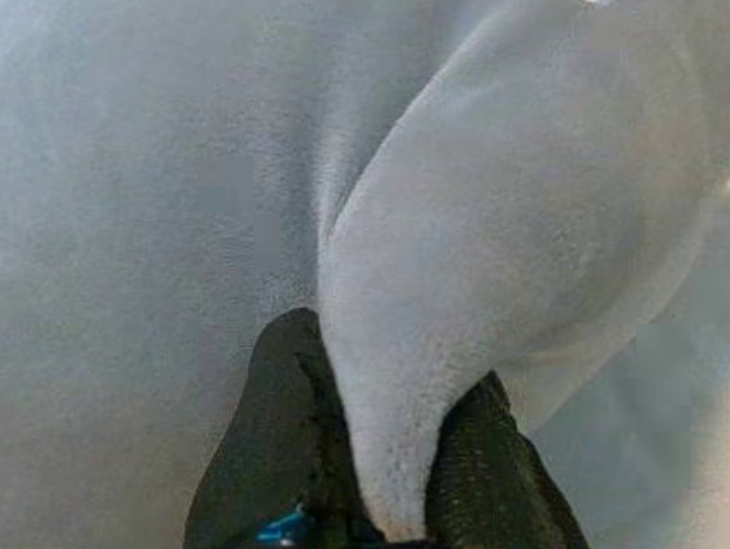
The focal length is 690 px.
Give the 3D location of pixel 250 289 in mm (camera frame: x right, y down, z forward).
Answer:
(-17, 2, 101)

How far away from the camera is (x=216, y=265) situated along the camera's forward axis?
10.3cm

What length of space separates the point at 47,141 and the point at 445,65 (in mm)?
67

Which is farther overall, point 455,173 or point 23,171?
point 23,171

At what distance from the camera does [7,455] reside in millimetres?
87

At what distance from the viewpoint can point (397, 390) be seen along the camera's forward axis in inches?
2.74

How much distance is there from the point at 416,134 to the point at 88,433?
0.197 feet

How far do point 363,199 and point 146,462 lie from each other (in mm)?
44

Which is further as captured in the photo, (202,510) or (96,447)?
(96,447)

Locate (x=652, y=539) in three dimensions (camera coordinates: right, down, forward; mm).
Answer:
(90, 83, 223)

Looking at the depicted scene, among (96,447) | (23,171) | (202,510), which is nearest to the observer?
(202,510)

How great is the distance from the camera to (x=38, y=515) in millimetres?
83

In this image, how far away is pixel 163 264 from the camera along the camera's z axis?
103 mm

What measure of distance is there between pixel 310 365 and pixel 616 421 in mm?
212

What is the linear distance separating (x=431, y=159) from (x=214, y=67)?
1.82 inches

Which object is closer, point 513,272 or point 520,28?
point 513,272

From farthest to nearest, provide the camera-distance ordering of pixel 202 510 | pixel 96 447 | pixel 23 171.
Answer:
pixel 23 171
pixel 96 447
pixel 202 510

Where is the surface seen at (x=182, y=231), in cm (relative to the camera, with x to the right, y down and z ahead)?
(-2.8, -0.7, 10.5)

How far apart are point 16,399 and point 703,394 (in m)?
0.23

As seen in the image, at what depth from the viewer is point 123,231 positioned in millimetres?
105

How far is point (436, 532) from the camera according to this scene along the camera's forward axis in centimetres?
6.2

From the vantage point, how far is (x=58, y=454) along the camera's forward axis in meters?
0.09

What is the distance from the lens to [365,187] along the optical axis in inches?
3.54
